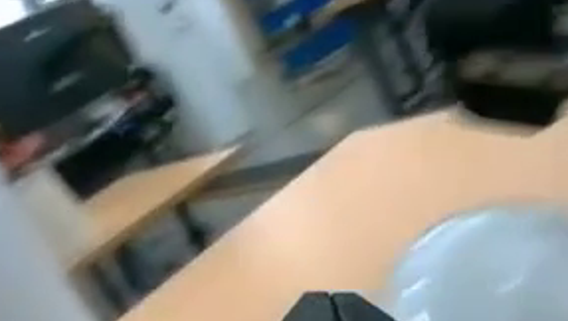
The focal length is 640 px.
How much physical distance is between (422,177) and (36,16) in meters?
2.029

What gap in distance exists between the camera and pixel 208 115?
4.970m

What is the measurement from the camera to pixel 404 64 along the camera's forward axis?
3310 millimetres

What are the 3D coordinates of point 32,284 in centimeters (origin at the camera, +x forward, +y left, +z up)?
(69.7, 27.9, -13.7)

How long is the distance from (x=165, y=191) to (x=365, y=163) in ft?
2.323

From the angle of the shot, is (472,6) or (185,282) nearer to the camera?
(472,6)

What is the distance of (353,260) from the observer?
0.873 metres

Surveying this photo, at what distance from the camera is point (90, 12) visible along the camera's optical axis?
2.626 meters

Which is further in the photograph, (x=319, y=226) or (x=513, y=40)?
(x=319, y=226)

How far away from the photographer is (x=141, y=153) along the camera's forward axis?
8.969 ft

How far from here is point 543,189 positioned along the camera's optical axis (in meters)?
0.809

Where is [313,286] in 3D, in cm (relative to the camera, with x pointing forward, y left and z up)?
(85.0, -3.9, -16.9)

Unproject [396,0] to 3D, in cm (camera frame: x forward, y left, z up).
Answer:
(321.4, -55.1, 77.5)

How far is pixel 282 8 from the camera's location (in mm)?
5136

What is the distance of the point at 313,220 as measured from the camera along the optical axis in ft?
3.572

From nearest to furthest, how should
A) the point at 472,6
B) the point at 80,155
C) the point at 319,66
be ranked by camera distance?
the point at 472,6 < the point at 80,155 < the point at 319,66

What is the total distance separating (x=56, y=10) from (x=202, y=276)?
73.22 inches

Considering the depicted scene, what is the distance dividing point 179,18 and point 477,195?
4.296 m

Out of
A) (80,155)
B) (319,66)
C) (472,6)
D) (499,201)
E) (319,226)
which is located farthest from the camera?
(319,66)

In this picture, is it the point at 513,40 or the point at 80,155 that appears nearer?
the point at 513,40

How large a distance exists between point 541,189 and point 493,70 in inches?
25.00

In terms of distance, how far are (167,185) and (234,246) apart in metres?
0.694

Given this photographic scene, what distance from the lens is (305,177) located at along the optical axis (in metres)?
1.355
